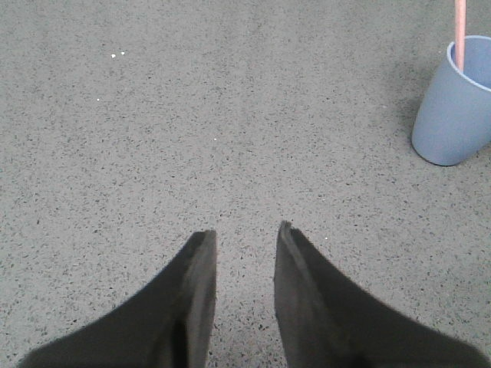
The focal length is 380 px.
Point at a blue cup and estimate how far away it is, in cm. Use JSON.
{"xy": [453, 126], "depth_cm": 32.7}
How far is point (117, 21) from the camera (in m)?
0.492
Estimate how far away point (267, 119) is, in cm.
40.2
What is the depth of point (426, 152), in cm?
36.9
